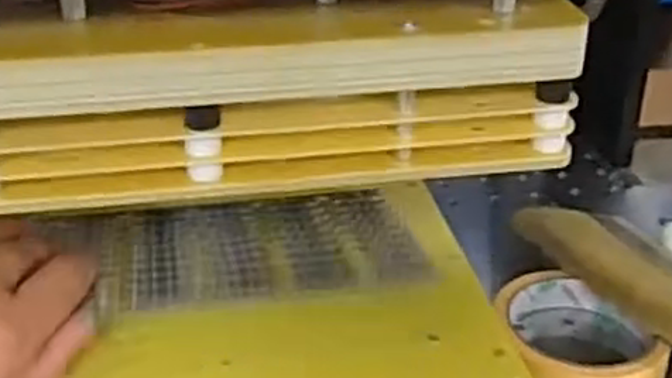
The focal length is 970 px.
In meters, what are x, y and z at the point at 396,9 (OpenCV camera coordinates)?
(0.020, -0.059, 0.319)

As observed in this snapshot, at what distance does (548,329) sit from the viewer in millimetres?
573

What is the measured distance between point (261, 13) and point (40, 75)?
73 mm

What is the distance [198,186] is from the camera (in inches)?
12.12

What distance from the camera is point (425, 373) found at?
15.47 inches

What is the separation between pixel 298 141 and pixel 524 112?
7.6cm

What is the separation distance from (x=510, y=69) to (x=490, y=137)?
24mm

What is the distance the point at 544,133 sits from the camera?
0.33 meters

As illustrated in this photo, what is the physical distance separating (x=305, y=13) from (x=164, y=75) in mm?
53

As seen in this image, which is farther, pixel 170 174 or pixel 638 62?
pixel 638 62

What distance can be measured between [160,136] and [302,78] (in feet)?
0.16

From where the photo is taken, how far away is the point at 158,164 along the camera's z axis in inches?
12.01

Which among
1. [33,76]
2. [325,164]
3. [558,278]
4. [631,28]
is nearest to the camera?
[33,76]

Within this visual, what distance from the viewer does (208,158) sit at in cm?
30.5

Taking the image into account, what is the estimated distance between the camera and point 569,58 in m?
0.31

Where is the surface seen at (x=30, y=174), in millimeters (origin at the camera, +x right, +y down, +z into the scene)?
(-94, -5, 300)

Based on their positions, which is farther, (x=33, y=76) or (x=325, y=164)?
(x=325, y=164)

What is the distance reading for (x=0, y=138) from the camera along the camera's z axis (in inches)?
11.47

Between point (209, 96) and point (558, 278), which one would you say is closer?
point (209, 96)

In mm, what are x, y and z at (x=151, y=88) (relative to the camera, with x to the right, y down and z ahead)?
(-56, -31, 294)

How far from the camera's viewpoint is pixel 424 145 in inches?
12.66

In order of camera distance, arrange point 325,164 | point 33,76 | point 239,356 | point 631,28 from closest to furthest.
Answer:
point 33,76
point 325,164
point 239,356
point 631,28

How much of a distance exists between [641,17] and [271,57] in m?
0.45
